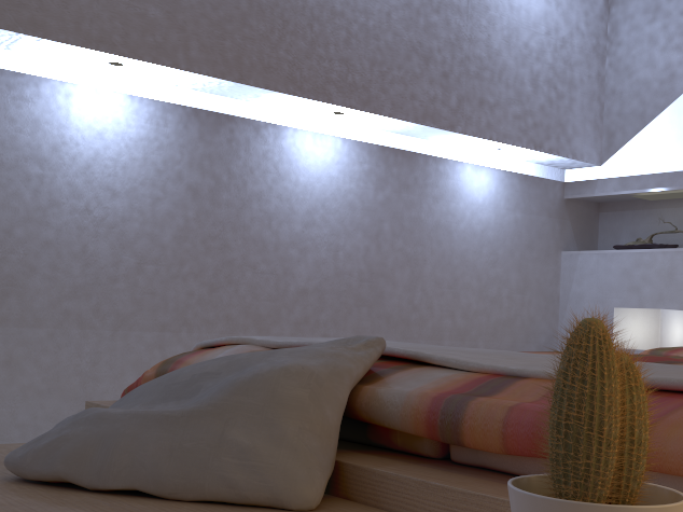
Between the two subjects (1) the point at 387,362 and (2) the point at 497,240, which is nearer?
(1) the point at 387,362

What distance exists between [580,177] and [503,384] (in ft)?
11.9

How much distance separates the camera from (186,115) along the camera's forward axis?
3.54m

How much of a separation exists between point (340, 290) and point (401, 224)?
44 cm

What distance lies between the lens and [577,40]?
15.2ft

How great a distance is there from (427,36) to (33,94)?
5.36 ft

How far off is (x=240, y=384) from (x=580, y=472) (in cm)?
72

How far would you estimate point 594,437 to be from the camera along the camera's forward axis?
28.8 inches

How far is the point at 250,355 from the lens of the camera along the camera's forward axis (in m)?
1.51

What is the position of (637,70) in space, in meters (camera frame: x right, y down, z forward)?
(1.42, -0.89, 4.61)

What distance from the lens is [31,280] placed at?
10.4 ft

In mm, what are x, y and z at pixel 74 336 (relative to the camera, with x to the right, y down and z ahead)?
(-904, 275, 3246)

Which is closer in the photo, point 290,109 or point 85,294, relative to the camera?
point 85,294

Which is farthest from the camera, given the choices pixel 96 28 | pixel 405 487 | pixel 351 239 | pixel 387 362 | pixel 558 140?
pixel 558 140

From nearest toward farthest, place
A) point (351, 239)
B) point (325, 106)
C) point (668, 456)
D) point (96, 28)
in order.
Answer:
1. point (668, 456)
2. point (96, 28)
3. point (325, 106)
4. point (351, 239)

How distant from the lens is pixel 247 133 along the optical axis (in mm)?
3699

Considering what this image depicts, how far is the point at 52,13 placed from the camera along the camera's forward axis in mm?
2998

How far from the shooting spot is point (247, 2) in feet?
11.3

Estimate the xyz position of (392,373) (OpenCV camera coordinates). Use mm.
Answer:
(83, 191, 1547)

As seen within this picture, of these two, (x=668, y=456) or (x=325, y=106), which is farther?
(x=325, y=106)

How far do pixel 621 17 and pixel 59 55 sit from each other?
9.22 feet

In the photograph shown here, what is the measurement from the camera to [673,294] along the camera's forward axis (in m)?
4.35

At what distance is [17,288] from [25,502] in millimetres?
2006
